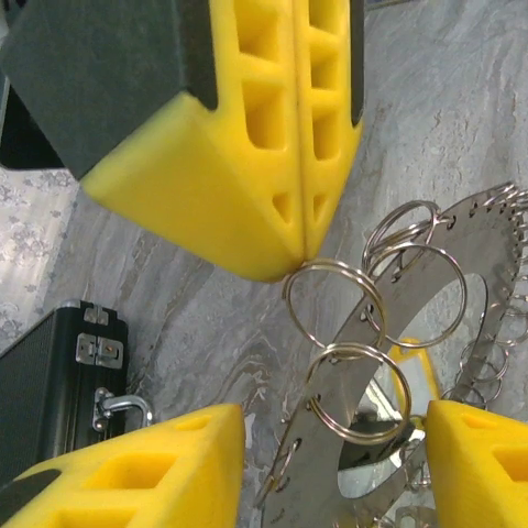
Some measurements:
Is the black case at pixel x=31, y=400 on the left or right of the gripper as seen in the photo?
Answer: left
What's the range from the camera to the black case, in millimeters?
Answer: 346
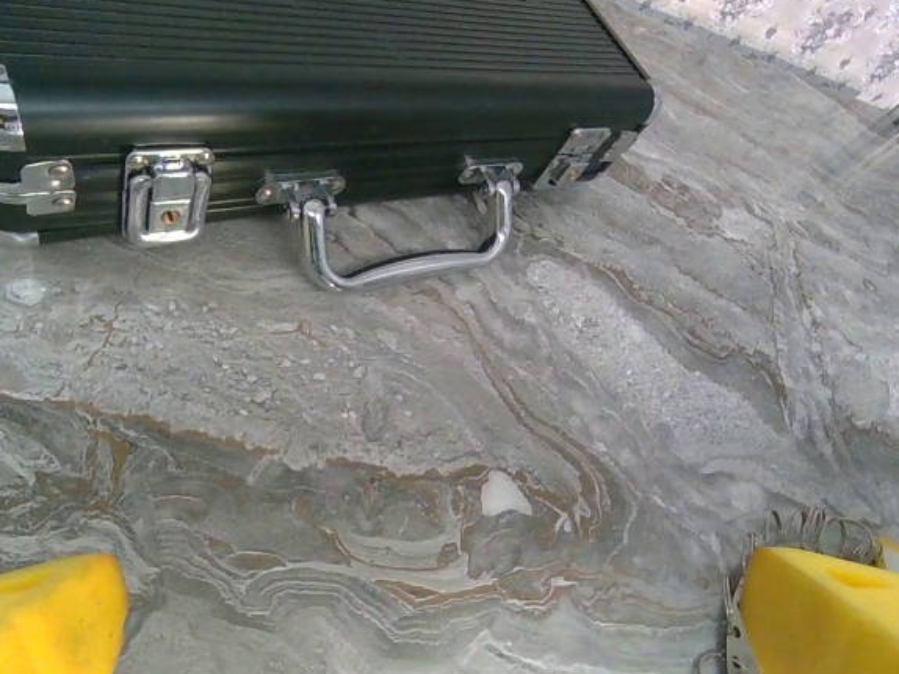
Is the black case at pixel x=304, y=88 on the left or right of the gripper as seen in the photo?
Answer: left
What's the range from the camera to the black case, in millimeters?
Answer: 203
